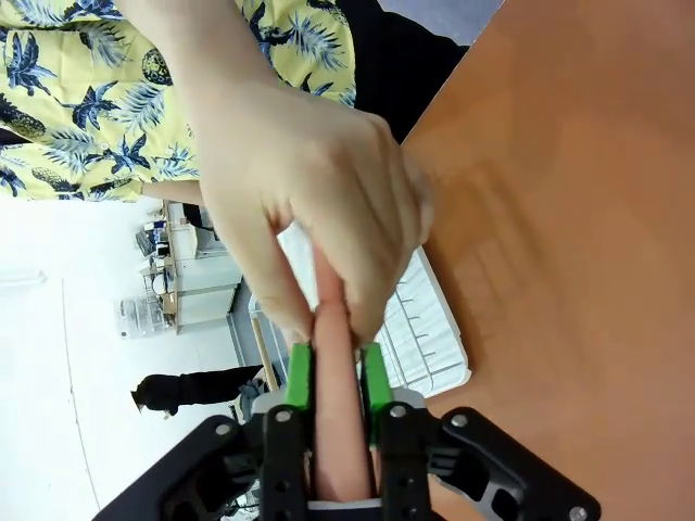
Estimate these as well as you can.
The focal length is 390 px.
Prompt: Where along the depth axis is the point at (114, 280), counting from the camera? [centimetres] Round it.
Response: I'd estimate 492 cm.

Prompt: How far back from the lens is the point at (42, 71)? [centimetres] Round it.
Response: Roughly 33 cm from the viewpoint.

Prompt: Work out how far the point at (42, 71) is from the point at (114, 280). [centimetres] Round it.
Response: Estimated: 546 cm.

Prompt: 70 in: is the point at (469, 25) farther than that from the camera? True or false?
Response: False.

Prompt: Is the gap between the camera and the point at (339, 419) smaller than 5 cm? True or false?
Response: False.

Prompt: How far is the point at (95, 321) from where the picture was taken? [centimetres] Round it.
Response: Somewhere near 457 cm.

